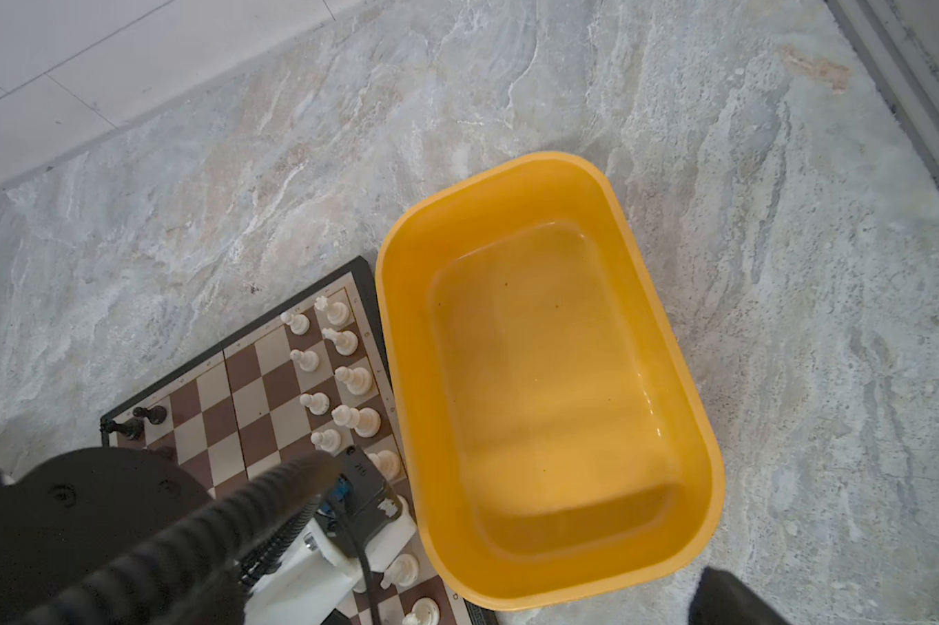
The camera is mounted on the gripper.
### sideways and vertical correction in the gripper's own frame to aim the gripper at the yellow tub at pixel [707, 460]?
Shift 125 mm right and 71 mm down.

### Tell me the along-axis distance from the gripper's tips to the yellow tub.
118 mm from the fingertips.

